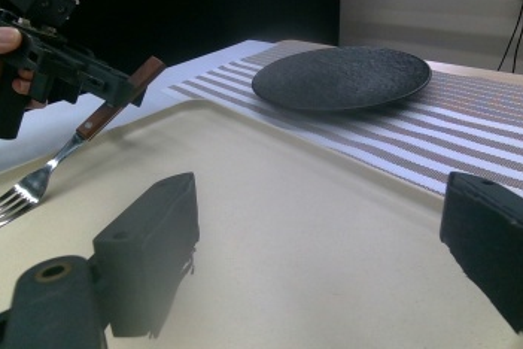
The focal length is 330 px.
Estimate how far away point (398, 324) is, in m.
0.154
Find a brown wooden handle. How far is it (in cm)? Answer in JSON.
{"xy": [152, 66], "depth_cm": 30.2}
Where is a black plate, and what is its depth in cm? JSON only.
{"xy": [344, 78], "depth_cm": 40.8}
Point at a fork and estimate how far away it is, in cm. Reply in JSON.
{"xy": [20, 200], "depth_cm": 26.5}
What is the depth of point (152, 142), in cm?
33.4
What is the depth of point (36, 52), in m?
0.256
